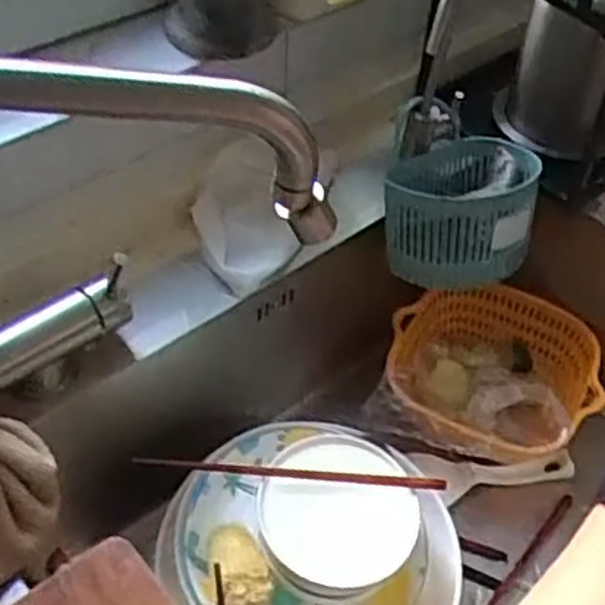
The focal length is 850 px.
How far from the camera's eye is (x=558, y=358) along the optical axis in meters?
0.92

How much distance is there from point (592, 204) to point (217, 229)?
37.7cm

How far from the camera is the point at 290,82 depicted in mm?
755

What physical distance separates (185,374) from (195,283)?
10.3 cm

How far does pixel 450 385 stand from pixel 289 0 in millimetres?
422

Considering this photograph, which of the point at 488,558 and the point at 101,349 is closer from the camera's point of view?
the point at 101,349

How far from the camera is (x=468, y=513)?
0.85 m

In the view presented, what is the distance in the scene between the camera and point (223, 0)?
2.118ft

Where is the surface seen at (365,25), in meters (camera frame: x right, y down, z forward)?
(0.059, -0.261, 0.783)

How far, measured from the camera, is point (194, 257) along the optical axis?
766 millimetres

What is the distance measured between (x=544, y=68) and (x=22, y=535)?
668mm

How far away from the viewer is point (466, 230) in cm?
74.5

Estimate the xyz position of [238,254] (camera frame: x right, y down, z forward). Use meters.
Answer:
(-0.056, -0.042, 0.737)

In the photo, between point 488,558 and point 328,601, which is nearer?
point 328,601

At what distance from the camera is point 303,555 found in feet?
2.24

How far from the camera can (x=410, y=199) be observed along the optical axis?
740mm

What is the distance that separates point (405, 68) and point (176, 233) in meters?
0.29

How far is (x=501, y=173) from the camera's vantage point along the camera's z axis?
0.84m

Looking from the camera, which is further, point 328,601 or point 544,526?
point 544,526

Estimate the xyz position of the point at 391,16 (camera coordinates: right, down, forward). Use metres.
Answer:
(0.085, -0.273, 0.795)

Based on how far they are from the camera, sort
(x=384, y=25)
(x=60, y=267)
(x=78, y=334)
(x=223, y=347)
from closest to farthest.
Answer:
(x=78, y=334) < (x=60, y=267) < (x=384, y=25) < (x=223, y=347)

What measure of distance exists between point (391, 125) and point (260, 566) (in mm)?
440

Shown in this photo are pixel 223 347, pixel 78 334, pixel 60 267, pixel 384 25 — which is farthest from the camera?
pixel 223 347
